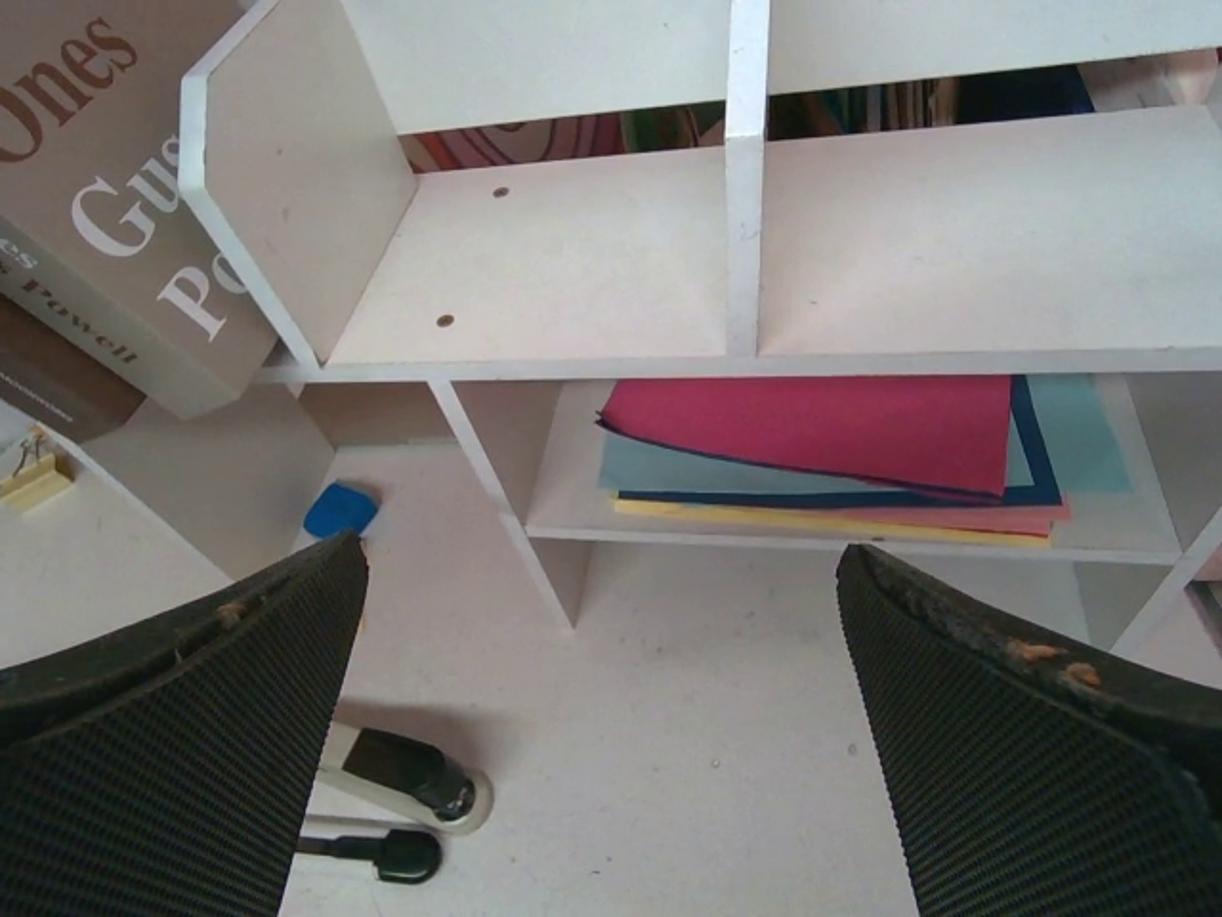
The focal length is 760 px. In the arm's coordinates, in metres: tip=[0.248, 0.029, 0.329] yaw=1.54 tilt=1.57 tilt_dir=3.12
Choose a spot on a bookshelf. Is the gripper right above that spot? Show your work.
Bookshelf: pixel (1051, 243)
Where the gripper would land: (726, 889)
Offset right in the picture ≈ 0.157 m
Offset up in the picture ≈ 0.169 m
Picture right, in the arm's axes = (cos(yaw), sin(yaw)) = (cos(1.54), sin(1.54)) = (0.031, 1.000)
Picture up, in the arm's axes = (-sin(yaw), cos(yaw)) = (-1.000, 0.031)
Move = offset right * picture right + offset up * picture up = 0.157 * (0.031, 1.000) + 0.169 * (-1.000, 0.031) = (-0.164, 0.162) m
New position = tip + move = (0.248, 0.029) + (-0.164, 0.162) = (0.084, 0.191) m
Length of the move = sqrt((-0.164)^2 + 0.162^2) = 0.231 m
Lined up (within 0.02 m)? 0.231 >= 0.02, so no
